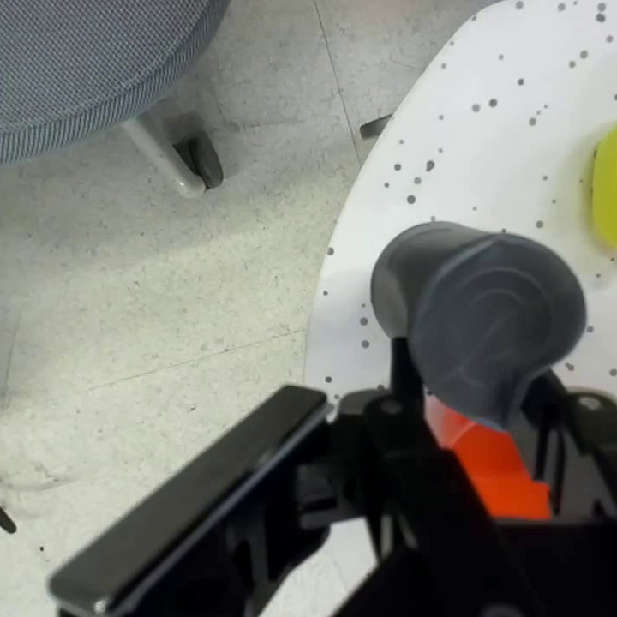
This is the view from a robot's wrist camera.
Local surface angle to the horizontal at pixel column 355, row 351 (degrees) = 0
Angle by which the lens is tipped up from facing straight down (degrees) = 16
